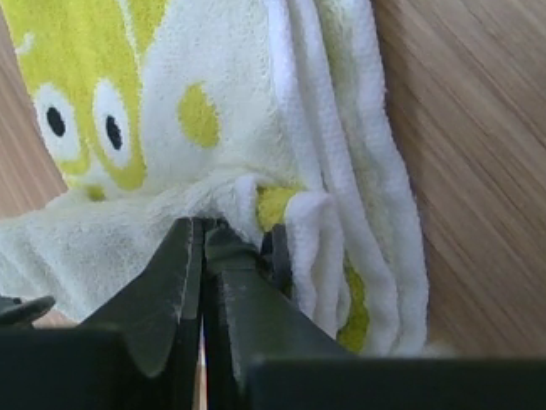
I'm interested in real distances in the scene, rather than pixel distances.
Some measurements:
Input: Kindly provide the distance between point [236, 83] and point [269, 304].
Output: 4.3 centimetres
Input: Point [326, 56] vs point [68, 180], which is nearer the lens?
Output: Point [326, 56]
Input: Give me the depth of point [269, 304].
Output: 9.7 centimetres
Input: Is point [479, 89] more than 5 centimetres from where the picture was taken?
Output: Yes
